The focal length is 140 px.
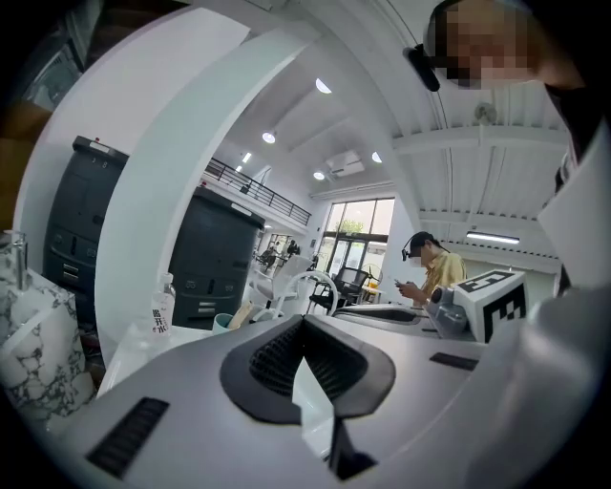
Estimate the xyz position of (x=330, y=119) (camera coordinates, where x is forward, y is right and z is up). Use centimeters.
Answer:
(346.7, 80.9, 372.3)

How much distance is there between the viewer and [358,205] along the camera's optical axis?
5953 mm

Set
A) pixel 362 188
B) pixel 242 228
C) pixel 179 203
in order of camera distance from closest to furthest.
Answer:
pixel 179 203 → pixel 242 228 → pixel 362 188

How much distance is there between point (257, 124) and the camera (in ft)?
13.881

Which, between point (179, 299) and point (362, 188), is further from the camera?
point (362, 188)

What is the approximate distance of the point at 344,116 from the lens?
127.02 inches

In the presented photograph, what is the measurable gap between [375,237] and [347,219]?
1.587 metres

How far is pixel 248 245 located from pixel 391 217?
17.538ft

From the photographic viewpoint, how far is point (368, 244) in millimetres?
5213

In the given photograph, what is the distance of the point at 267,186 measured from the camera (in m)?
5.919

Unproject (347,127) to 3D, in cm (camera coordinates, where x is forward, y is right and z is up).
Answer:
(363.9, 137.4, 363.4)

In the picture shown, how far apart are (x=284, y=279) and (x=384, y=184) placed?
16.997 feet

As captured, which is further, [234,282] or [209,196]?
[234,282]

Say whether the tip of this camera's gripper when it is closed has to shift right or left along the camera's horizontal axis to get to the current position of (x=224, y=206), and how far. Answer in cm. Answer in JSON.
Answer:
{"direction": "left", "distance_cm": 39.1}

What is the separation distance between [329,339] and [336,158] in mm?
6006

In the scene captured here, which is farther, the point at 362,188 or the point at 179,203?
the point at 362,188

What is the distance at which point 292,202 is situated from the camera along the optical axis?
6.775 meters

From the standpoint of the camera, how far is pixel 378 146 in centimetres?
136.0

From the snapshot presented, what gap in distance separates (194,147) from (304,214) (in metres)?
7.207

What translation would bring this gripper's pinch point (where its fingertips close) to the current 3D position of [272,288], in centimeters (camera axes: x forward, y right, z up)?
(129.4, -32.2, -39.6)

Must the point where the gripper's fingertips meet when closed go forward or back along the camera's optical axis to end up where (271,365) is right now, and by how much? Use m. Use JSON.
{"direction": "back", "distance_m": 0.042}

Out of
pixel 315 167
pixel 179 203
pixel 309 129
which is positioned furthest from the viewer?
pixel 315 167

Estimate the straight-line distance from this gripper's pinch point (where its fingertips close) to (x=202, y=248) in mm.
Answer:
718

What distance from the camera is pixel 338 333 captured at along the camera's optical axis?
0.076 metres

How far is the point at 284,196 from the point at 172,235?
6.471 metres

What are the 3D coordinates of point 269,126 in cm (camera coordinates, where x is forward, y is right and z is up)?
(426.0, -121.8, 425.1)

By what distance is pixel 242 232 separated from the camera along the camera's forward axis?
79.6cm
